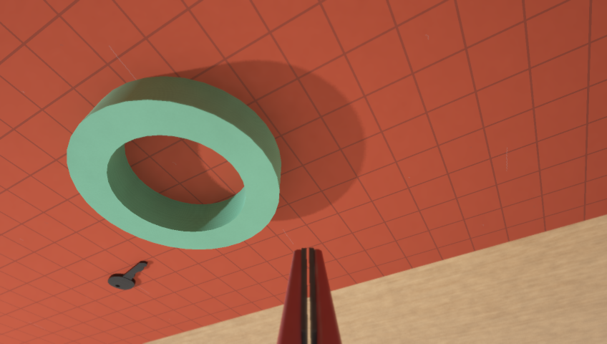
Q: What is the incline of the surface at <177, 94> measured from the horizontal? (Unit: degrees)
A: 90
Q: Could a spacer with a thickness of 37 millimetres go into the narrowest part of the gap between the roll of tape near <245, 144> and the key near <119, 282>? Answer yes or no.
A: Yes.
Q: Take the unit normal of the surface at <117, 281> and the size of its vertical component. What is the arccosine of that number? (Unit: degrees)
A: 1
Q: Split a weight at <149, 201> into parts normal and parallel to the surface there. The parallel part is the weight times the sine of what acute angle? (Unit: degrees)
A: 90
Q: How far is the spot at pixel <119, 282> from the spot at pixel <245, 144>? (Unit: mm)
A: 216
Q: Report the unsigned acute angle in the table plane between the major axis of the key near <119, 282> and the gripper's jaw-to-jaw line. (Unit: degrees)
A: 43
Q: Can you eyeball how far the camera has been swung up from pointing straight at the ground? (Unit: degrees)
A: 42
